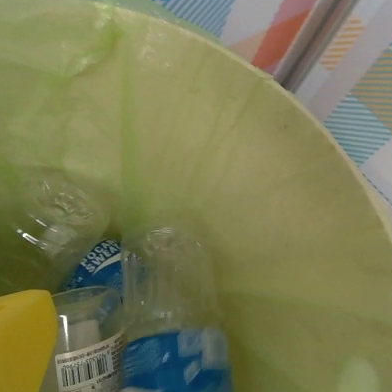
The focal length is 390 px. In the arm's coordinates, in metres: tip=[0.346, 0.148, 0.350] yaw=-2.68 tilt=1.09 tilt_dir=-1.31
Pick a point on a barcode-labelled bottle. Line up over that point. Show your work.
Barcode-labelled bottle: pixel (84, 356)
Spot straight below the gripper: (136, 378)
Gap right in the picture ≈ -0.029 m
Gap up in the picture ≈ 0.012 m
Picture right, in the arm's axes = (cos(yaw), sin(yaw)) = (cos(-2.68), sin(-2.68)) = (-0.895, -0.445)
Picture up, in the arm's axes = (-sin(yaw), cos(yaw)) = (0.445, -0.895)
Move = gap right × picture right + gap up × picture up = -0.029 × (-0.895, -0.445) + 0.012 × (0.445, -0.895) = (0.031, 0.002) m
Target = tip + move = (0.346, 0.148) + (0.031, 0.002) = (0.377, 0.150) m
Length of the move = √(0.031² + 0.002²) = 0.031 m
Lined up already (within 0.02 m)? 0.031 ≥ 0.02, so no
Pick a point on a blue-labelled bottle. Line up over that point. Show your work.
Blue-labelled bottle: pixel (169, 351)
Spot straight below the gripper: (136, 378)
Gap right in the picture ≈ 0.016 m
Gap up in the picture ≈ 0.013 m
Picture right, in the arm's axes = (cos(yaw), sin(yaw)) = (cos(-2.68), sin(-2.68)) = (-0.895, -0.445)
Picture up, in the arm's axes = (-sin(yaw), cos(yaw)) = (0.445, -0.895)
Move = gap right × picture right + gap up × picture up = 0.016 × (-0.895, -0.445) + 0.013 × (0.445, -0.895) = (-0.009, -0.019) m
Target = tip + move = (0.346, 0.148) + (-0.009, -0.019) = (0.337, 0.129) m
Length of the move = √((-0.009)² + (-0.019)²) = 0.021 m
Lined up already (within 0.02 m)? 0.021 ≥ 0.02, so no
